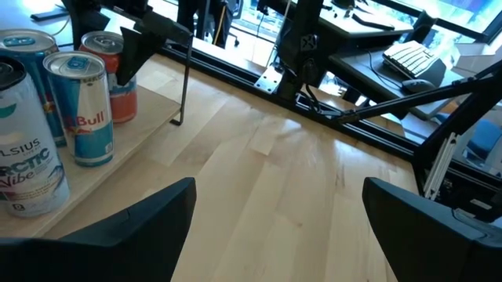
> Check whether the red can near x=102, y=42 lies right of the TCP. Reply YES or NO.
NO.
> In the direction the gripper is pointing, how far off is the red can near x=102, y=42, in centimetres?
24.5 centimetres.
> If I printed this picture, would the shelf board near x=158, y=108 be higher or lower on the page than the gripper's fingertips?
Higher.
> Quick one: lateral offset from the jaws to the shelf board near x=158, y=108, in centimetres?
17.9 centimetres left.
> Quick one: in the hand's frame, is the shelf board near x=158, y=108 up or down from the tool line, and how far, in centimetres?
3.9 centimetres down.
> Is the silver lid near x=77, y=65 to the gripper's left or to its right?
Left.
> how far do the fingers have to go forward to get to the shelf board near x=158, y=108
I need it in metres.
0.342 metres.
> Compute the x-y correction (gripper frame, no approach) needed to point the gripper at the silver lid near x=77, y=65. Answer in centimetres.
18.8 centimetres left; 4.3 centimetres up.
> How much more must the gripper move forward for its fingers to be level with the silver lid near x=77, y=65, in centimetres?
16.7 centimetres.
